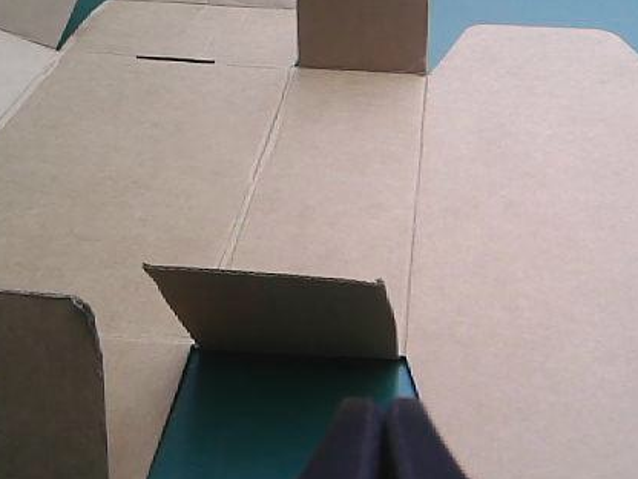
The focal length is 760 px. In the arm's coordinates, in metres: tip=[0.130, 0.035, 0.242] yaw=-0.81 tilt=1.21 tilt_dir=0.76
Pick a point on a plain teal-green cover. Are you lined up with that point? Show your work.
Plain teal-green cover: at (249, 418)
Spot straight below the gripper: below the picture
Gap right in the picture ≈ -0.051 m
Gap up in the picture ≈ 0.125 m
Picture right, in the arm's axes = (cos(yaw), sin(yaw)) = (cos(-0.81), sin(-0.81)) = (0.689, -0.724)
Picture up, in the arm's axes = (-sin(yaw), cos(yaw)) = (0.724, 0.689)
Move = gap right · picture right + gap up · picture up = -0.051 · (0.689, -0.724) + 0.125 · (0.724, 0.689) = (0.055, 0.123) m
Target = tip + move = (0.130, 0.035) + (0.055, 0.123) = (0.185, 0.158) m
Length of the move = √(0.055² + 0.123²) = 0.135 m
Lined up (within 0.02 m)? 0.135 ≥ 0.02, so no
